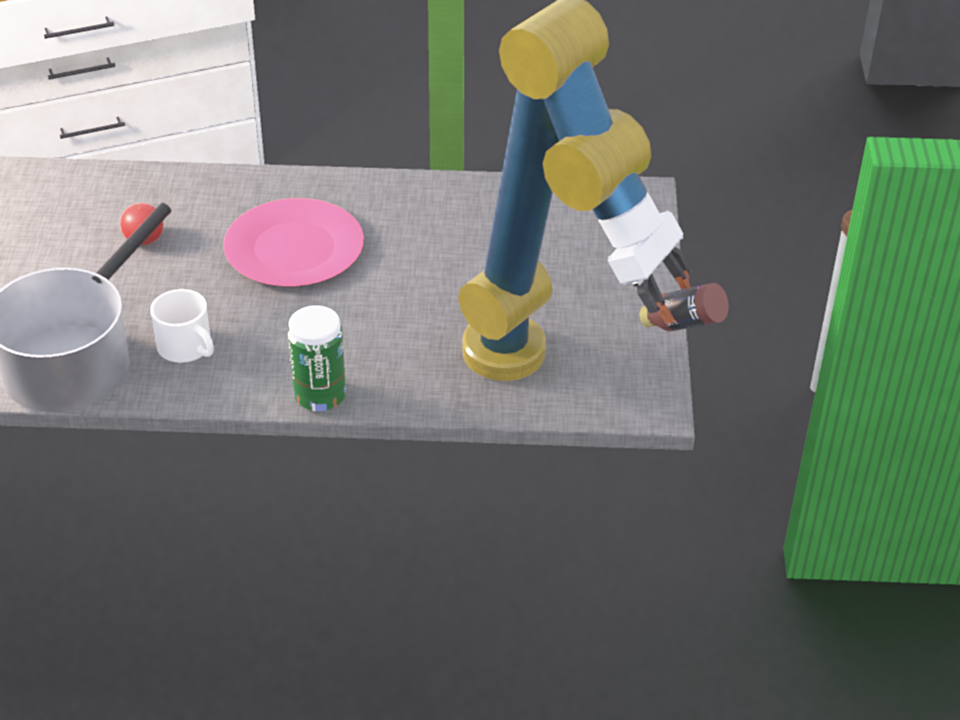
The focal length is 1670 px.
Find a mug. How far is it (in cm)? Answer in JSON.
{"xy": [181, 326], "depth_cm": 252.2}
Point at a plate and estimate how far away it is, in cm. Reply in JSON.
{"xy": [293, 242], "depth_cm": 278.1}
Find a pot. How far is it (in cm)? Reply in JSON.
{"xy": [64, 326], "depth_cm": 262.3}
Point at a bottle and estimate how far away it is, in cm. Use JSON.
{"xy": [690, 308], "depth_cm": 221.9}
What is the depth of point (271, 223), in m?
2.81
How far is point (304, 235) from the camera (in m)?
2.79
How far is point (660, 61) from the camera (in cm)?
450.2
